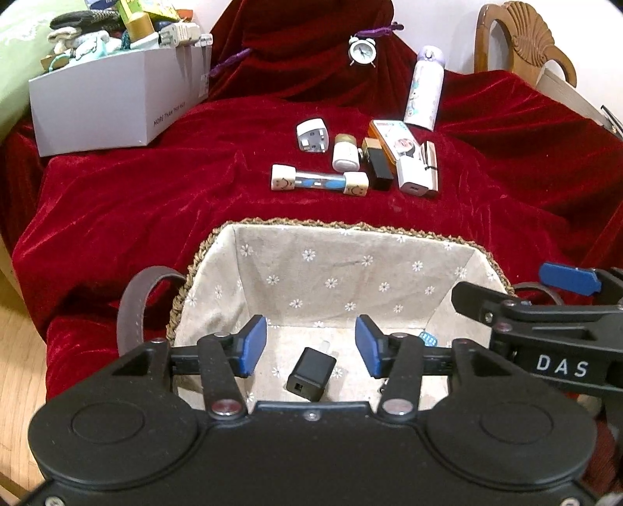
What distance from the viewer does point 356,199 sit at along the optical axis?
264 millimetres

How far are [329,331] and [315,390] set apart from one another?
0.067 m

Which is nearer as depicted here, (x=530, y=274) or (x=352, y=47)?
(x=530, y=274)

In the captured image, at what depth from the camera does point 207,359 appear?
0.267 ft

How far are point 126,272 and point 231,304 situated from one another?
0.092 meters

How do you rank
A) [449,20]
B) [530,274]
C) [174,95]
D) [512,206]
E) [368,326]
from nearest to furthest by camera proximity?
[368,326], [530,274], [512,206], [174,95], [449,20]

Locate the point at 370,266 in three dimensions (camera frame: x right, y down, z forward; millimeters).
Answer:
(44, 11, 225)

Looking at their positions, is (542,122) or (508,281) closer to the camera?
(508,281)

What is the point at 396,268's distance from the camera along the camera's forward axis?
22.9 cm

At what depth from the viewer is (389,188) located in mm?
311

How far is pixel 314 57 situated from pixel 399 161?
1.021 feet

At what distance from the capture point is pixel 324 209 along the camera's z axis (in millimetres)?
245

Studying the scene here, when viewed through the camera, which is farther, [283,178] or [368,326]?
[283,178]

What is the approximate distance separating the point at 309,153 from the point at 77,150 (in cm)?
30.4

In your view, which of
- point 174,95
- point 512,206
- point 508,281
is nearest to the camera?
point 508,281

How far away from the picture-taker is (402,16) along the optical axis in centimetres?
43.9

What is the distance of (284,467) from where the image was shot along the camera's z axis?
43 millimetres

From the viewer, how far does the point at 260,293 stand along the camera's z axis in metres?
0.221

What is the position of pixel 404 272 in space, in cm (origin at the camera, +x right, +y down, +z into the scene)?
(7.5, 1.6, 23.2)

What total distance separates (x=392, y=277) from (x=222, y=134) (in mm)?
265

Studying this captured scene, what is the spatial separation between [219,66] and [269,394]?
571 mm

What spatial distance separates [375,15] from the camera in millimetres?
402

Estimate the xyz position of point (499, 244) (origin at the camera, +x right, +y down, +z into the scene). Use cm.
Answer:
(19.2, -0.8, 25.7)
